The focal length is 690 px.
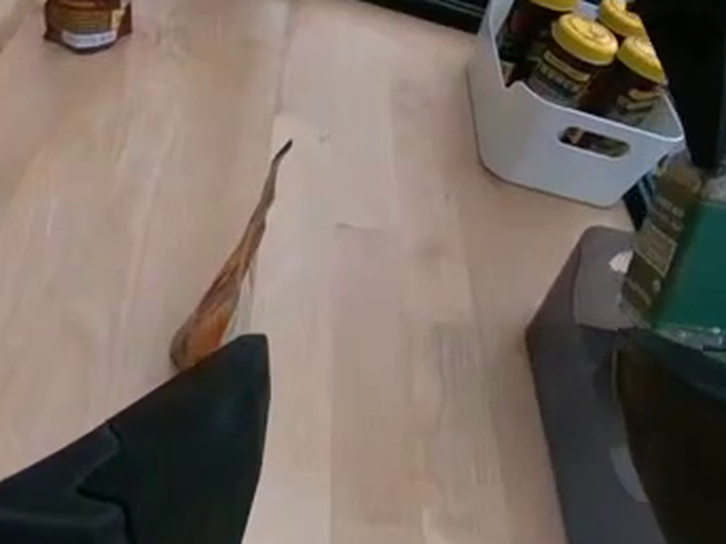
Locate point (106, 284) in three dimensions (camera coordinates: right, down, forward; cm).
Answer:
(-13.6, 0.6, 36.5)

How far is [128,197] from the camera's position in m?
0.407

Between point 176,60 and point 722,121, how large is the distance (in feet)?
1.242

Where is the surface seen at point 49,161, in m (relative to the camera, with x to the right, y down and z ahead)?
(-0.187, -0.066, 0.406)

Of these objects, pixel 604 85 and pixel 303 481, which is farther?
pixel 604 85

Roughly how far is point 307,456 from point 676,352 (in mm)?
265

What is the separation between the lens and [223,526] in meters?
0.083

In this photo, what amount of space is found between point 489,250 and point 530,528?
0.633 feet

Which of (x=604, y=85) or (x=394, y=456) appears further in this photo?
(x=604, y=85)

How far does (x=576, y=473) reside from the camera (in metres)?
0.348

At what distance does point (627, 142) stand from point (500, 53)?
0.447 feet

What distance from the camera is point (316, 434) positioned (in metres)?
0.349

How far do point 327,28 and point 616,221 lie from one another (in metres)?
0.299

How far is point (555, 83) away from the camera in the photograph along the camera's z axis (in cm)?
51.6

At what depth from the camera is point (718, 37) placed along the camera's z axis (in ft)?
0.846

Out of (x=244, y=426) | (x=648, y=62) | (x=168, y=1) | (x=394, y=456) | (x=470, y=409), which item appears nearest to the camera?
(x=244, y=426)

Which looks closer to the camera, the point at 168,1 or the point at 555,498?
the point at 555,498

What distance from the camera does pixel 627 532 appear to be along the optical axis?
0.310m

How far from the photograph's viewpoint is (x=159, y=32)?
1.704ft

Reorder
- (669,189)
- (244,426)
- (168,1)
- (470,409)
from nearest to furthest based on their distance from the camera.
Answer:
1. (244,426)
2. (669,189)
3. (470,409)
4. (168,1)

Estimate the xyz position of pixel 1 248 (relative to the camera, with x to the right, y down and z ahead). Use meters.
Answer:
(-0.190, -0.012, 0.358)

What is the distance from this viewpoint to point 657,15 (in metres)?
0.279

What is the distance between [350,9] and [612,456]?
47.5cm
